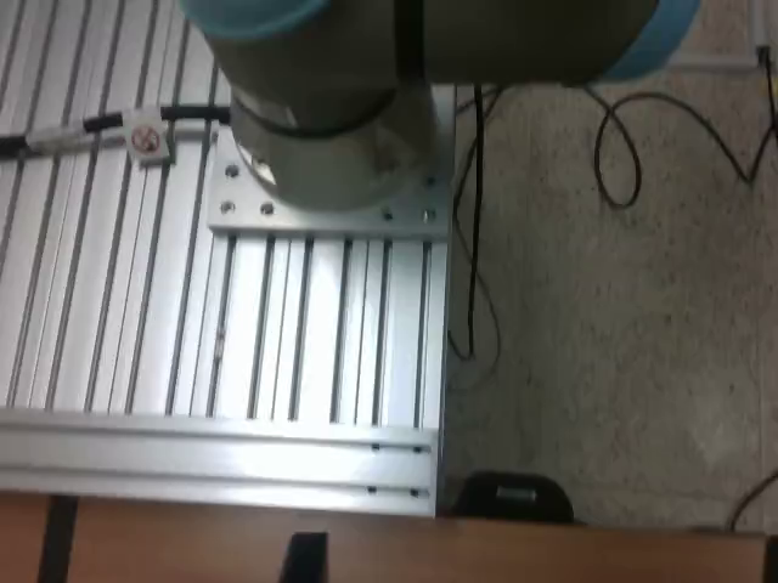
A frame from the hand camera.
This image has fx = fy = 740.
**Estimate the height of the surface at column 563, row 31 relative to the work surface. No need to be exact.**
Its height is 23 cm.

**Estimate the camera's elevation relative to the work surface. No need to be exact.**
The camera is at 53 cm.

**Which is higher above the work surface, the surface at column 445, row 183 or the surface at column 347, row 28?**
It's the surface at column 347, row 28.

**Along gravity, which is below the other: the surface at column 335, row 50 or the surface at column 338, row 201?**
It's the surface at column 338, row 201.

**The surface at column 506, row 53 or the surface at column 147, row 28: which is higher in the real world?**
It's the surface at column 506, row 53.

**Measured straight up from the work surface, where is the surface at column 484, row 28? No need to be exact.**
Its height is 23 cm.

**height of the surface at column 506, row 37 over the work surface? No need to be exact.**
It's 22 cm up.

